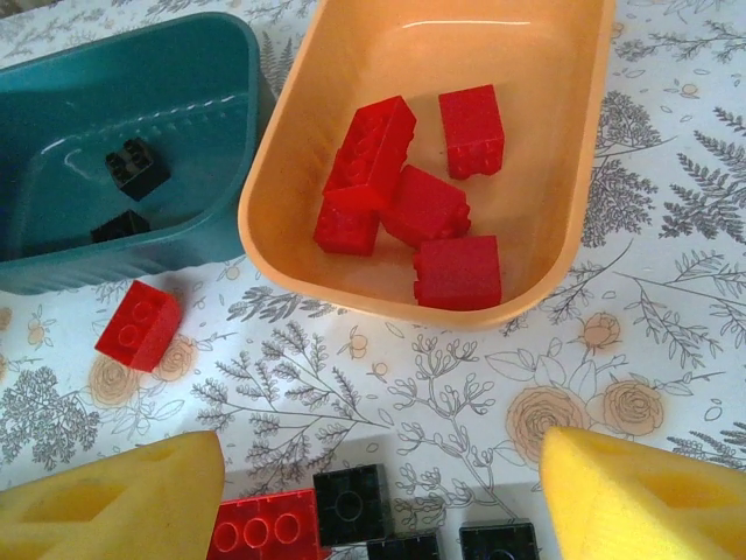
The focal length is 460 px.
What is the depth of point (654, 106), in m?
0.272
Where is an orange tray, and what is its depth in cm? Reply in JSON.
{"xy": [368, 51], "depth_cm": 31.9}
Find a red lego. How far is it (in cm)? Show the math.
Location: (141, 329)
Edges: (122, 363), (162, 291)
Apparent span = sqrt((162 - 122)**2 + (363 - 291)**2) = 82 px
True span ~ 4.7 cm
Distance = focal length * true span / apparent span = 460 * 4.7 / 82 = 26.4 cm
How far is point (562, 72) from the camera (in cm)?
28.9
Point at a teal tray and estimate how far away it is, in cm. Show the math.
Location: (180, 84)
Edges: (110, 39), (150, 273)
Apparent span = sqrt((150 - 110)**2 + (273 - 39)**2) = 237 px
True span ~ 16.3 cm
Distance = focal length * true span / apparent span = 460 * 16.3 / 237 = 31.6 cm
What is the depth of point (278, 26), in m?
0.371
